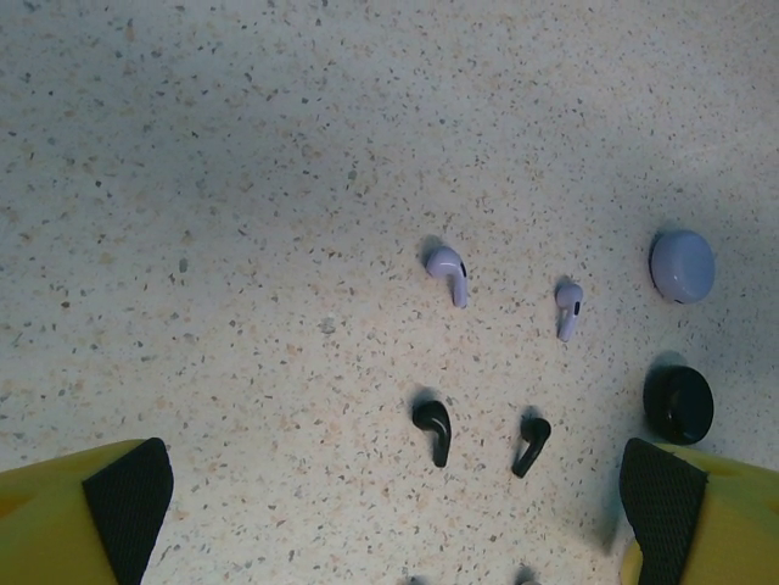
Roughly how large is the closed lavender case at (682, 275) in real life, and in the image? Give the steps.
Real size ≈ 4.8 cm
Endpoints: (682, 229), (682, 302)
Size in pixels = 302 - 229 = 73 px
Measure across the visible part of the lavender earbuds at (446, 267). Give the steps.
Real size ≈ 2.7 cm
Endpoints: (432, 250), (467, 292)
Size in pixels = sqrt((467 - 432)^2 + (292 - 250)^2) = 55 px
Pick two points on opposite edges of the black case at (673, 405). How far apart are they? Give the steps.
Real size ≈ 4.6 cm
Endpoints: (643, 405), (713, 405)
Size in pixels = 713 - 643 = 70 px
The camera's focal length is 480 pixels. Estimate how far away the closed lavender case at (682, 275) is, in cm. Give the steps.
Depth = focal length * real size / size in pixels = 480 * 4.8 / 73 = 31.6 cm
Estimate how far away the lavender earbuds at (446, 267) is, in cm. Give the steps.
Depth = focal length * real size / size in pixels = 480 * 2.7 / 55 = 23.6 cm
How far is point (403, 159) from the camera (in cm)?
23.5
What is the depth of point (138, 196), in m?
0.18
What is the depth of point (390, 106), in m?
0.23
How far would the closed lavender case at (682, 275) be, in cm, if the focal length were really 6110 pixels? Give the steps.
Depth = focal length * real size / size in pixels = 6110 * 4.8 / 73 = 401.8 cm
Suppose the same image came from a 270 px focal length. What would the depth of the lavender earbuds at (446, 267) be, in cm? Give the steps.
Depth = focal length * real size / size in pixels = 270 * 2.7 / 55 = 13.3 cm
